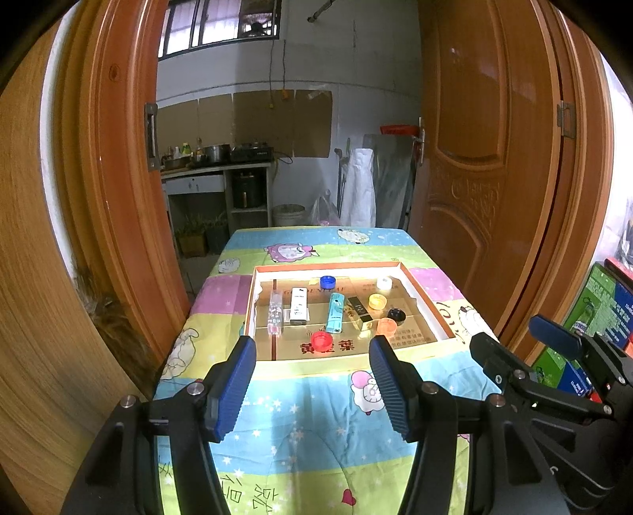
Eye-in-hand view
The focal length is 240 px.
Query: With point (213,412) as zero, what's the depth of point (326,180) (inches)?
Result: 82.9 inches
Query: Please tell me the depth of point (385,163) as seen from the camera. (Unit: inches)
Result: 69.8 inches
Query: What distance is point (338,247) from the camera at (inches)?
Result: 24.2 inches
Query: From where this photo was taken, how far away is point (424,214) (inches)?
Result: 43.2 inches
